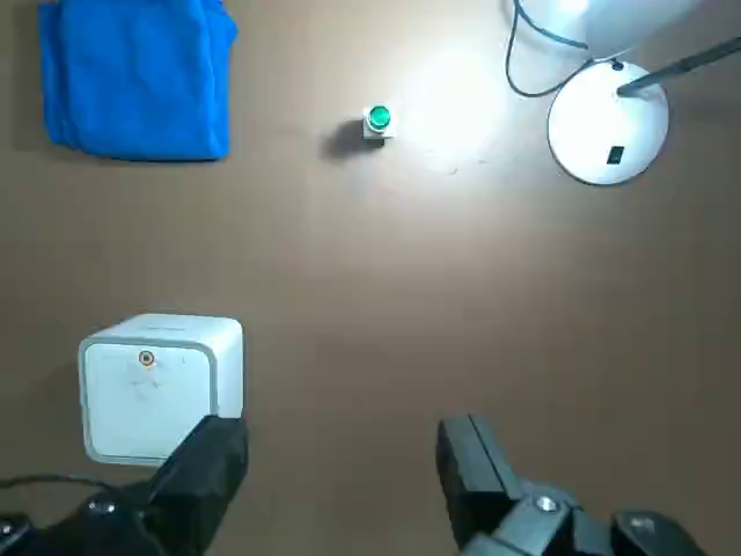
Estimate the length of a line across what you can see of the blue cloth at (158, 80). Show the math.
True span ≈ 20.9 cm
Opposite edges: (43, 80), (227, 80)
Span in pixels = 227 − 43 = 184 px
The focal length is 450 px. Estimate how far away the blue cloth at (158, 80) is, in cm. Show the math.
Depth = focal length × true span ÷ span in pixels = 450 × 20.9 ÷ 184 = 51.1 cm
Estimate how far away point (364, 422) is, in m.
0.61
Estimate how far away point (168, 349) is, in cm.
46.8
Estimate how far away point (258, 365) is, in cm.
59.4
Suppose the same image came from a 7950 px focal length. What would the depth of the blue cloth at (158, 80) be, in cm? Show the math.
Depth = focal length × true span ÷ span in pixels = 7950 × 20.9 ÷ 184 = 903.0 cm
